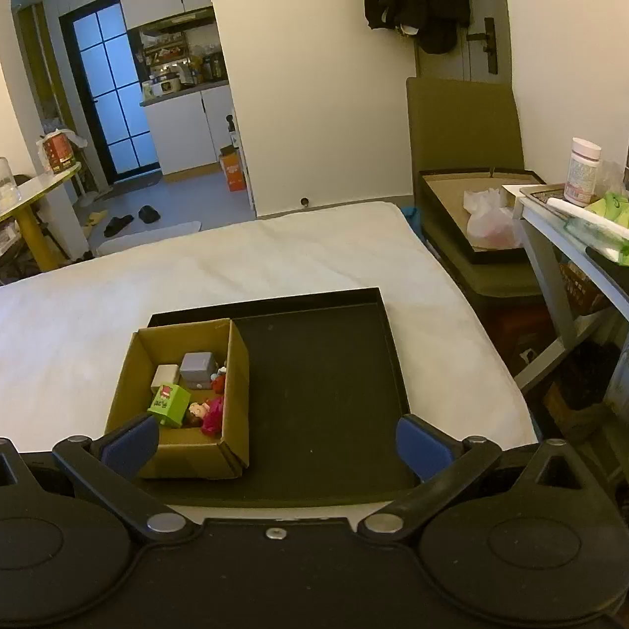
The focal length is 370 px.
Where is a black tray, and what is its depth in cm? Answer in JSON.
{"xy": [328, 393], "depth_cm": 51.0}
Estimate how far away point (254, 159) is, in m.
1.699
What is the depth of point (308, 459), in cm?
43.8
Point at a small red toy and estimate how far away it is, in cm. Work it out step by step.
Location: (212, 424)
Edges: (210, 436), (217, 398)
Size in pixels = sqrt((217 - 210)^2 + (436 - 398)^2) = 39 px
Actual size: about 5.1 cm
Distance = focal length * actual size / size in pixels = 370 * 5.1 / 39 = 48.4 cm
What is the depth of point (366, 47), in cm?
131.2
